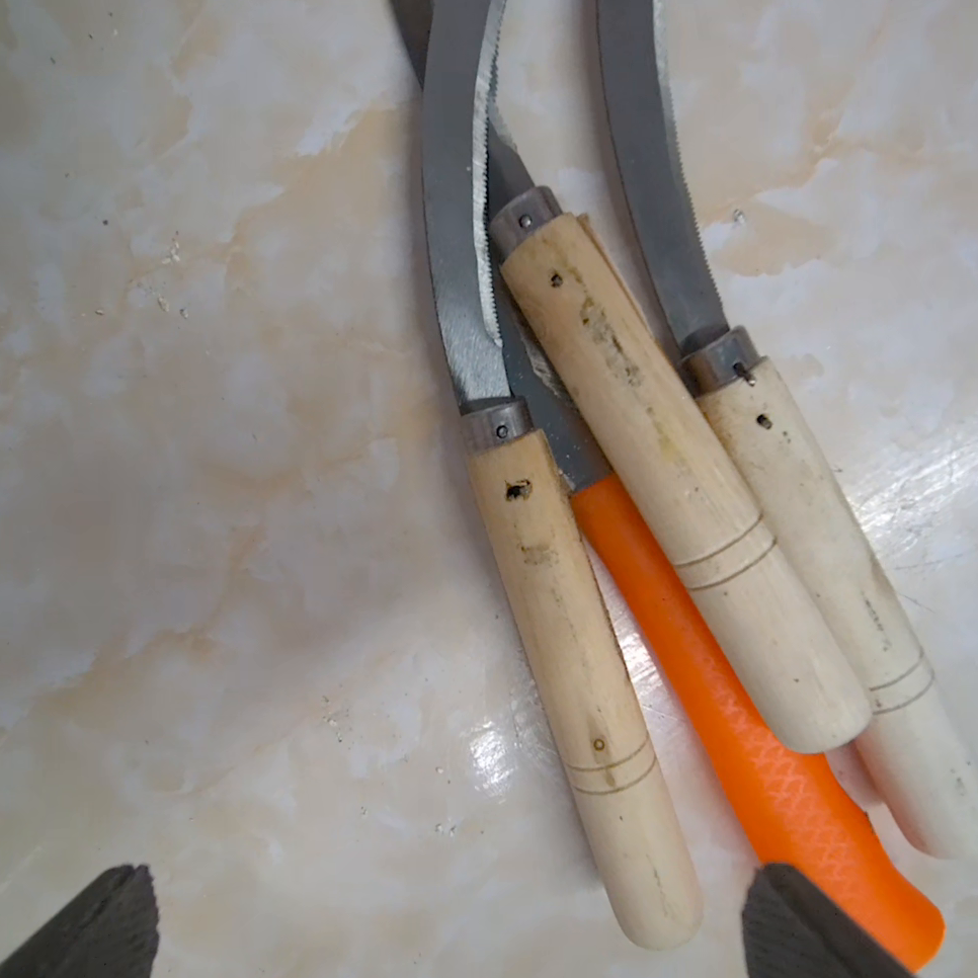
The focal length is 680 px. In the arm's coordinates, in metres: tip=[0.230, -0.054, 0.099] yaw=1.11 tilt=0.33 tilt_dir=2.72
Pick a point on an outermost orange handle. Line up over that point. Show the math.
Outermost orange handle: pixel (802, 817)
Going straight down, the gripper lands at: (446, 674)
Offset right in the picture ~ 0.088 m
Offset up in the picture ~ -0.028 m
Picture right, in the arm's axes = (cos(yaw), sin(yaw)) = (cos(1.11), sin(1.11)) = (0.445, 0.896)
Picture up, in the arm's axes = (-sin(yaw), cos(yaw)) = (-0.896, 0.445)
Move = offset right * picture right + offset up * picture up = 0.088 * (0.445, 0.896) + (-0.028) * (-0.896, 0.445) = (0.064, 0.066) m
New position = tip + move = (0.230, -0.054) + (0.064, 0.066) = (0.294, 0.012) m
Length of the move = sqrt(0.064**2 + 0.066**2) = 0.092 m
Lined up before the move (within 0.02 m)? 0.092 >= 0.02, so no
